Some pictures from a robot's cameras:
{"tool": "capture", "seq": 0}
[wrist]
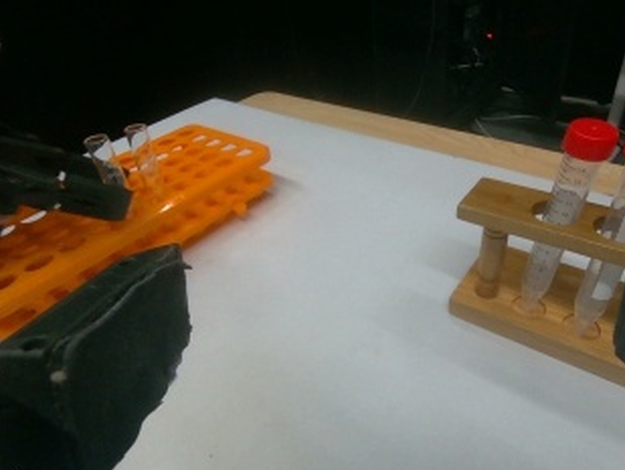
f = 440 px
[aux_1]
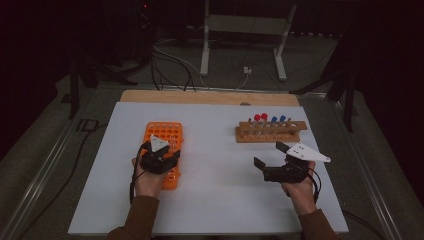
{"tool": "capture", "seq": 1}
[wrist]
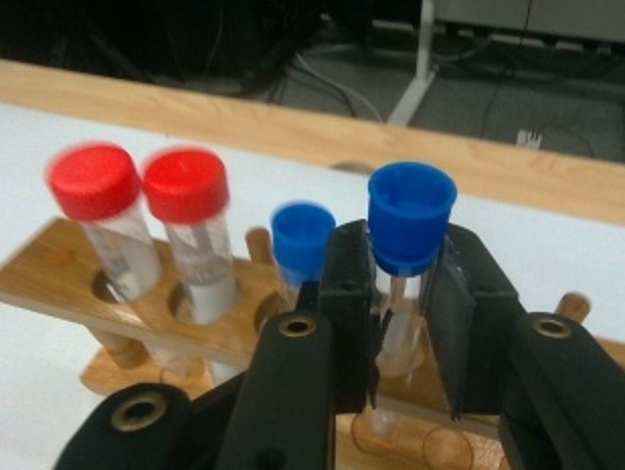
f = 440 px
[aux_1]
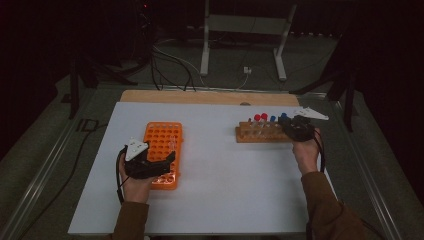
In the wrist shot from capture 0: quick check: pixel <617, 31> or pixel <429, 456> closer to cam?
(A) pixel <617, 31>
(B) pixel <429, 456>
(B) pixel <429, 456>
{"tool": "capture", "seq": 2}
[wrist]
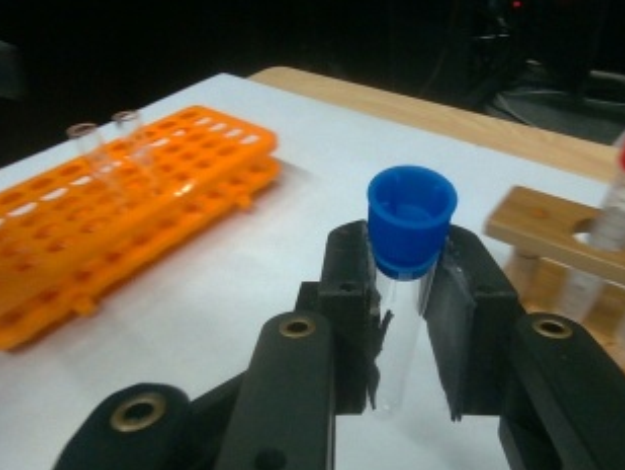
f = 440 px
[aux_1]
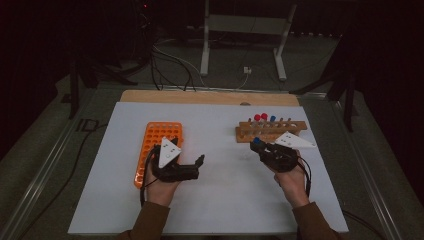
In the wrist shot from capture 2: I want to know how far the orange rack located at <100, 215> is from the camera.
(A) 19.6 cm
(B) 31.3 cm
(B) 31.3 cm
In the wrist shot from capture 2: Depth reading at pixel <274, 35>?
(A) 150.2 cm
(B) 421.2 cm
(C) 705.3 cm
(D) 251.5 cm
(A) 150.2 cm
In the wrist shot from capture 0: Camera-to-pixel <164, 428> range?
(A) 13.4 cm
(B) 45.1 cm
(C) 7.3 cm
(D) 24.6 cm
(D) 24.6 cm
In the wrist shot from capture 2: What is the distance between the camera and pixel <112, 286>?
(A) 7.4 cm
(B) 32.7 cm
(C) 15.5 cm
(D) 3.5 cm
(B) 32.7 cm
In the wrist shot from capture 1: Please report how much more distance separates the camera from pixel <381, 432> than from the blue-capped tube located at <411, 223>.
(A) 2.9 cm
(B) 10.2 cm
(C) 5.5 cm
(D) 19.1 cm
(B) 10.2 cm
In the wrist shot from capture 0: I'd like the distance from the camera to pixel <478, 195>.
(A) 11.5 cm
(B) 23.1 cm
(B) 23.1 cm
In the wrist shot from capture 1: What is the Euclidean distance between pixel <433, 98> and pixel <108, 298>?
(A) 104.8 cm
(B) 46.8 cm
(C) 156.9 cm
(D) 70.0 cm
(C) 156.9 cm
